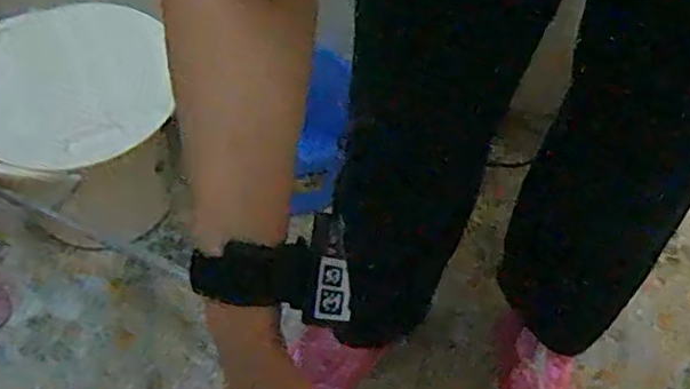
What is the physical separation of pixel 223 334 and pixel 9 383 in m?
0.312

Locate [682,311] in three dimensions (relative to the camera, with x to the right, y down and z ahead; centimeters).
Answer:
(58.5, 20.2, 109.0)

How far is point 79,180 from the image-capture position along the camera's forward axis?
0.967 m

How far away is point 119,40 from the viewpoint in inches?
41.23

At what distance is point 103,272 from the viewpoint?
113.0 cm

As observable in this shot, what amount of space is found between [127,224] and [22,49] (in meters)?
0.288

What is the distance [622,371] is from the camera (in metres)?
1.021

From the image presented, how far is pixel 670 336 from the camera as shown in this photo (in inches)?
41.86

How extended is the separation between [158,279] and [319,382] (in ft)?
1.060

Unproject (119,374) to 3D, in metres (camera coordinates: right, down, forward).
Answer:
(-0.344, 0.282, 1.048)

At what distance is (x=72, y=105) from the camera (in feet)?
3.275

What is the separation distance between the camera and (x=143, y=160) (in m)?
1.074

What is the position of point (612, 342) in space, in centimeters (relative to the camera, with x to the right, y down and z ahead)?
(44.2, 24.4, 104.4)

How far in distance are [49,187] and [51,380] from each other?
30.5 centimetres

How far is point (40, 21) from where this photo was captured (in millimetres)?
1035

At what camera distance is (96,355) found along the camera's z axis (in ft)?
3.492
